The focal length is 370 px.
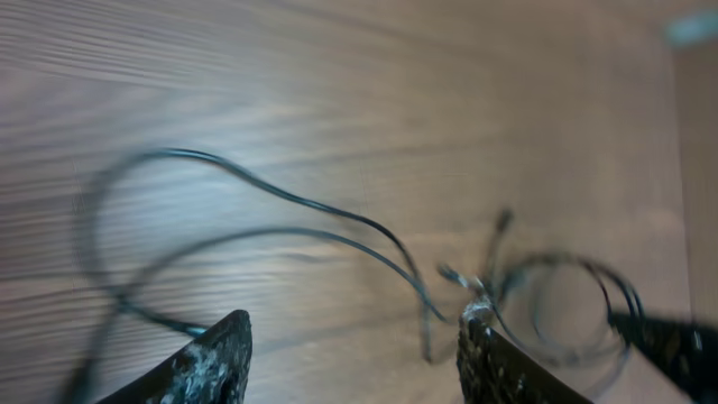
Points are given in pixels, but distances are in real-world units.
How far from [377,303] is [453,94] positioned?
0.25 meters

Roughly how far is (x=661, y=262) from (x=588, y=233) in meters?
0.29

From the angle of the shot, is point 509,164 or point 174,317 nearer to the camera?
point 174,317

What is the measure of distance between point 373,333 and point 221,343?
11.33 inches

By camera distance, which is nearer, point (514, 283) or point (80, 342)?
point (80, 342)

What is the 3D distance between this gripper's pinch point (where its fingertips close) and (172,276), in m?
0.21

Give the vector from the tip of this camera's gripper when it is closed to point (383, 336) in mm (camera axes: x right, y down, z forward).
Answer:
(23, 94, 253)

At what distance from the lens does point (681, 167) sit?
80.6 cm

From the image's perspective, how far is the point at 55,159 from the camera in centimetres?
22.3

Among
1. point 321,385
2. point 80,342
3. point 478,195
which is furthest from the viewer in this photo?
point 478,195

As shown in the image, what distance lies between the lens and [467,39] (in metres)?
0.43

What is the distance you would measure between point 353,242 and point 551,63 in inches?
16.78

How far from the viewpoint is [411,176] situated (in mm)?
377

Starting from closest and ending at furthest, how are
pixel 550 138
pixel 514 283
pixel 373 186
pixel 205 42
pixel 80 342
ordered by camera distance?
pixel 80 342
pixel 205 42
pixel 373 186
pixel 514 283
pixel 550 138

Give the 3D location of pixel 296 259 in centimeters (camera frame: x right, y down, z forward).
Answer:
(-5.3, 4.8, 30.5)

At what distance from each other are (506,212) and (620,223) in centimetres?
32.3

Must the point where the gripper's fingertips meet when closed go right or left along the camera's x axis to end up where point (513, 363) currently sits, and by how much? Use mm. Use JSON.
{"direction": "right", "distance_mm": 30}

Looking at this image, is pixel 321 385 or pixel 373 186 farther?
pixel 373 186

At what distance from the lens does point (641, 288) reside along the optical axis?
0.67 metres

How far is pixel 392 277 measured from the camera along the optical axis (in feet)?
1.17

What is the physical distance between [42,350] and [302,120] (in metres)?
0.23

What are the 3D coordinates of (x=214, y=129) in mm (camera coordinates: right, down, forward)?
(-110, -55, 275)

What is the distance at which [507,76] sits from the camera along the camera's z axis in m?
0.47

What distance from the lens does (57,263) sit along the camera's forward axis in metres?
0.22

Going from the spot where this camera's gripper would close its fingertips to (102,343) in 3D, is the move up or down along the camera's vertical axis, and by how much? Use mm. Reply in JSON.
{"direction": "down", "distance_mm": 57}

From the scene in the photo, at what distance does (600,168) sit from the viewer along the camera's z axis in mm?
601

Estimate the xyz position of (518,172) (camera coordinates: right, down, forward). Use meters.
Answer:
(0.209, -0.040, 0.477)
